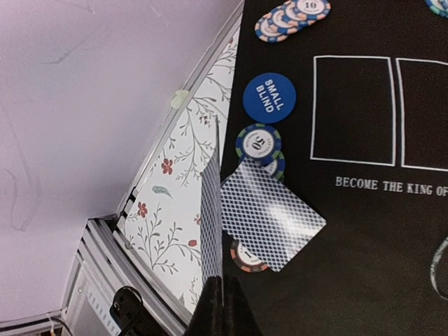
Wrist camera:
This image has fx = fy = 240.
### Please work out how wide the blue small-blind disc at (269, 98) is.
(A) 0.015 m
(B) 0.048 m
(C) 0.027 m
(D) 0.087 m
(B) 0.048 m

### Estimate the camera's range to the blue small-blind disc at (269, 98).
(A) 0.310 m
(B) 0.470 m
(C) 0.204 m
(C) 0.204 m

